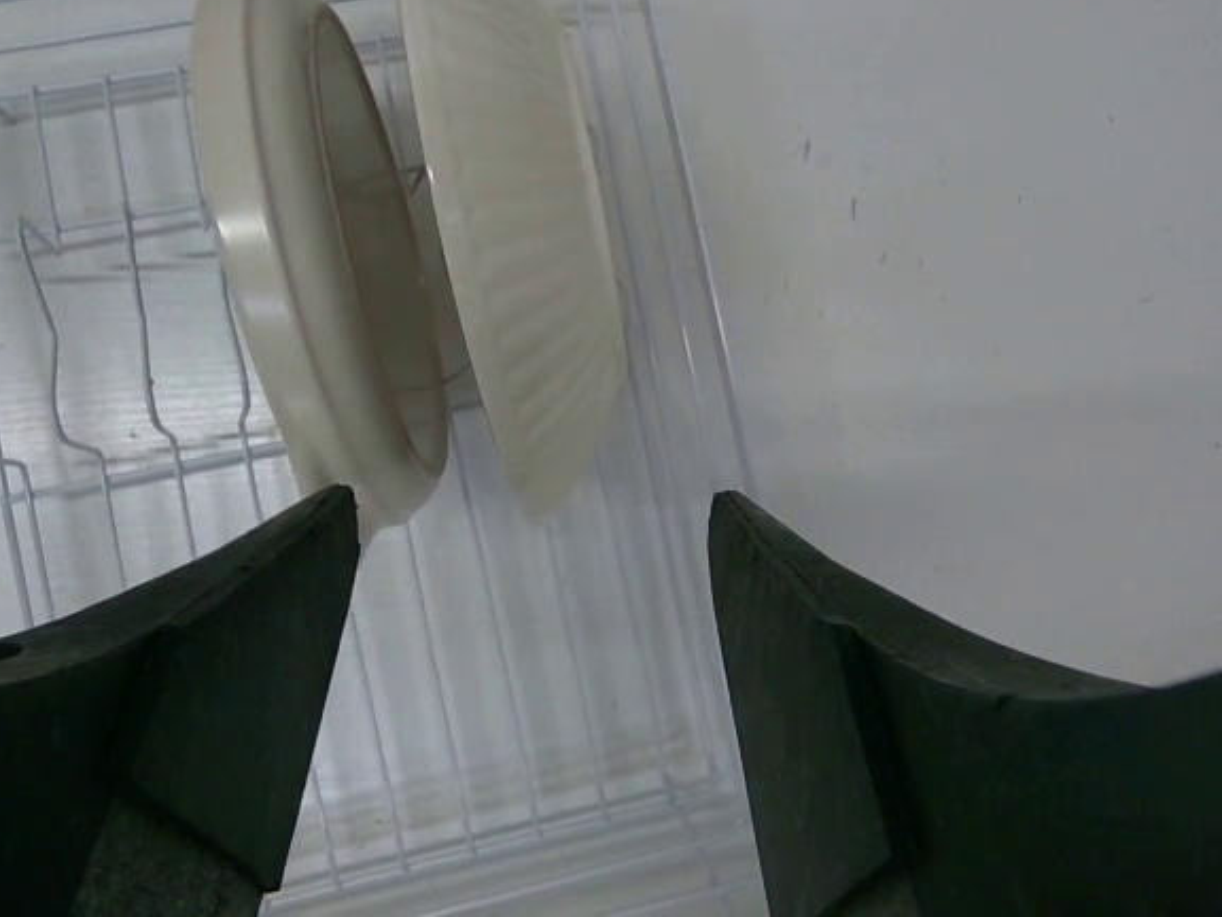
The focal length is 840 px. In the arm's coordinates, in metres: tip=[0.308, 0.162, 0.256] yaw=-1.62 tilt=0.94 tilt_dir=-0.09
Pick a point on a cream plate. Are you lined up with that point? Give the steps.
Cream plate: at (291, 257)
Where the gripper would land, going straight down: (524, 492)
Error right in the picture ≈ -0.057 m
Error up in the picture ≈ 0.056 m
Picture right, in the arm's axes = (cos(yaw), sin(yaw)) = (cos(-1.62), sin(-1.62)) = (-0.049, -0.999)
Picture up, in the arm's axes = (-sin(yaw), cos(yaw)) = (0.999, -0.049)
Move = error right × picture right + error up × picture up = -0.057 × (-0.049, -0.999) + 0.056 × (0.999, -0.049) = (0.059, 0.054) m
New position = tip + move = (0.308, 0.162) + (0.059, 0.054) = (0.367, 0.216) m
Distance to move = √(0.059² + 0.054²) = 0.080 m
Lined up (within 0.02 m)? 0.080 ≥ 0.02, so no
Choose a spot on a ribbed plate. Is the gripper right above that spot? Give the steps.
Ribbed plate: at (514, 257)
Where the gripper would land, going straight down: (524, 492)
Error right in the picture ≈ -0.004 m
Error up in the picture ≈ 0.056 m
Picture right, in the arm's axes = (cos(yaw), sin(yaw)) = (cos(-1.62), sin(-1.62)) = (-0.049, -0.999)
Picture up, in the arm's axes = (-sin(yaw), cos(yaw)) = (0.999, -0.049)
Move = error right × picture right + error up × picture up = -0.004 × (-0.049, -0.999) + 0.056 × (0.999, -0.049) = (0.056, 0.001) m
New position = tip + move = (0.308, 0.162) + (0.056, 0.001) = (0.364, 0.163) m
Distance to move = √(0.056² + 0.001²) = 0.056 m
Lined up (within 0.02 m)? 0.056 ≥ 0.02, so no
